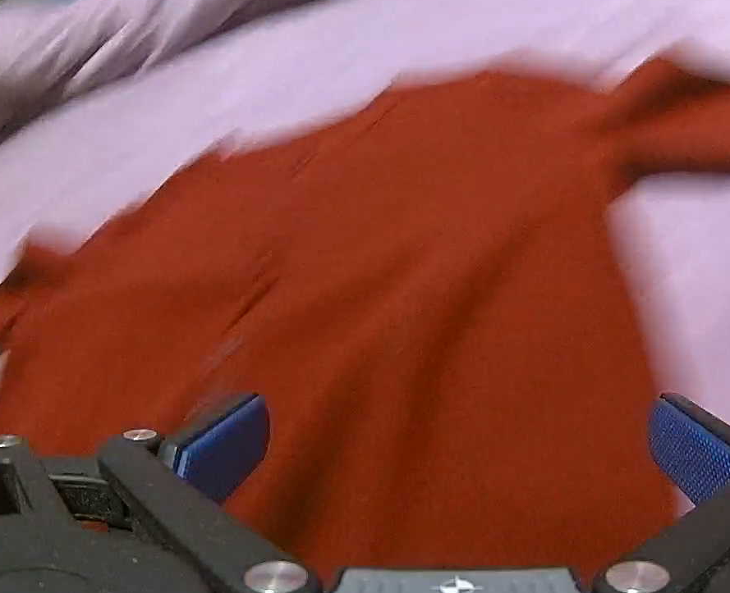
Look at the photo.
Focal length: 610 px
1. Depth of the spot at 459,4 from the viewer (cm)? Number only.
70.1
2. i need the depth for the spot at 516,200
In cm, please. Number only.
37.8
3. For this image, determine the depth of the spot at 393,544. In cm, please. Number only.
25.4
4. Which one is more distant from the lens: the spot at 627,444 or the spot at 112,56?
spot at 112,56
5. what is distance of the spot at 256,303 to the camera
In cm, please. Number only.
40.8
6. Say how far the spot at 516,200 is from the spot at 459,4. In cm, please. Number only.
44.5
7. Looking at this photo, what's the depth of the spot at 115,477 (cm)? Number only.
8.2
